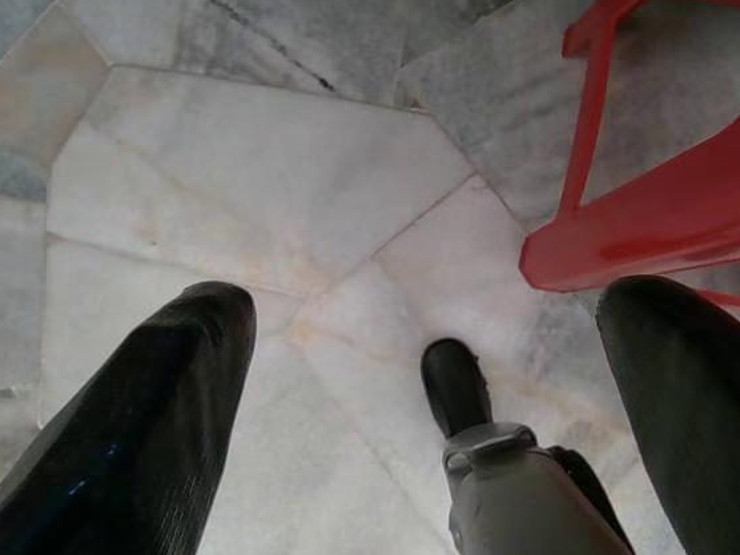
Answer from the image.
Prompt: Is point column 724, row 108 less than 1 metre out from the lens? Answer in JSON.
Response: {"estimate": true}

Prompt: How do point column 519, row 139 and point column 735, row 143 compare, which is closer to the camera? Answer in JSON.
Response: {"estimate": "point column 735, row 143"}

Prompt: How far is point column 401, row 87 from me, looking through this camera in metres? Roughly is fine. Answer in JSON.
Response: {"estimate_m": 0.67}

